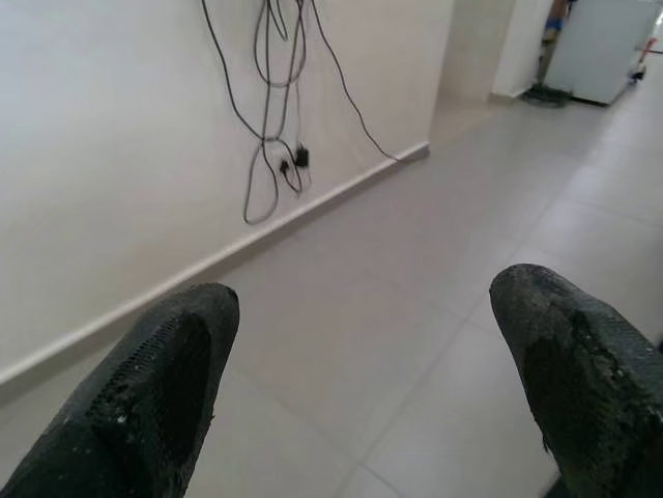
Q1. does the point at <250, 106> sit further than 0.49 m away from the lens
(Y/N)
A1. Y

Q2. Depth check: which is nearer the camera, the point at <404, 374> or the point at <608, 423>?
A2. It looks like the point at <608, 423> is nearer.

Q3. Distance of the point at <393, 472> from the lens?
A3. Approximately 0.782 m.

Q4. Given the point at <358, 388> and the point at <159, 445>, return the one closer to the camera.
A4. It looks like the point at <159, 445> is nearer.

